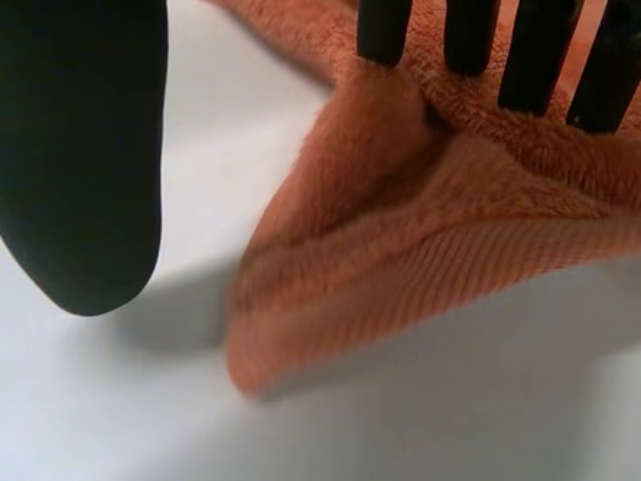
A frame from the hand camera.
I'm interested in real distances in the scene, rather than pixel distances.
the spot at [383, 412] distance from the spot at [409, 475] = 29 millimetres.
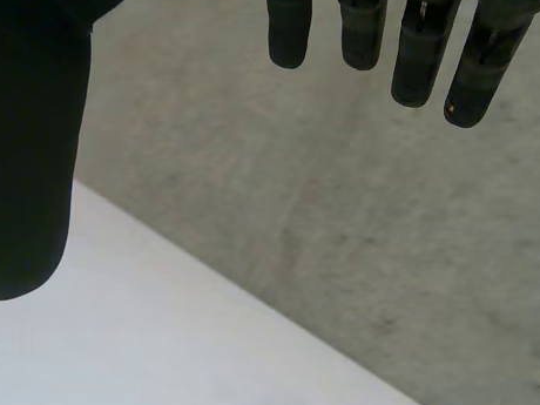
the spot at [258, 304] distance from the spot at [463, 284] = 297 millimetres.
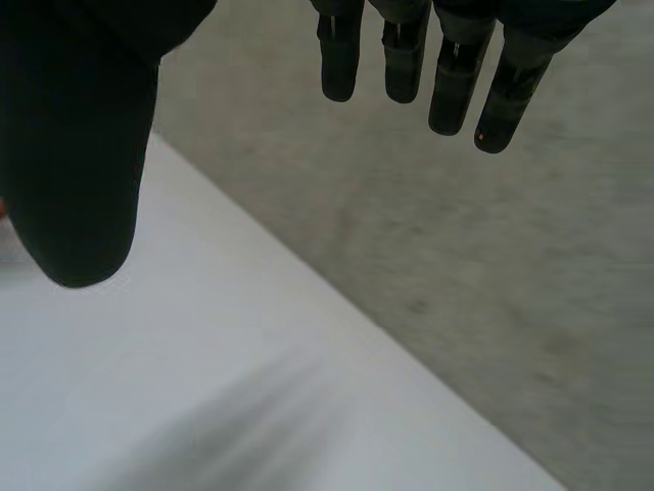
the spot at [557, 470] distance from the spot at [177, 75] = 971 millimetres.
